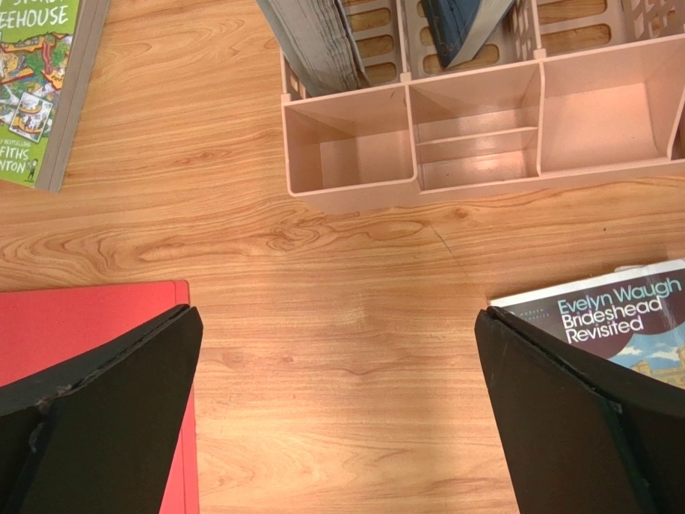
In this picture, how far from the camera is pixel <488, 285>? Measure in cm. 36.8 centimetres
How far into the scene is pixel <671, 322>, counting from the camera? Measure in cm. 31.7 centimetres
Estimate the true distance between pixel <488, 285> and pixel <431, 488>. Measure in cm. 16.2 centimetres
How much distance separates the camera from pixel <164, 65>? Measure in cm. 44.2 centimetres
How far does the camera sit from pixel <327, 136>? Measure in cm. 38.8 centimetres
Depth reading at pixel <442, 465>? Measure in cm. 36.8 centimetres
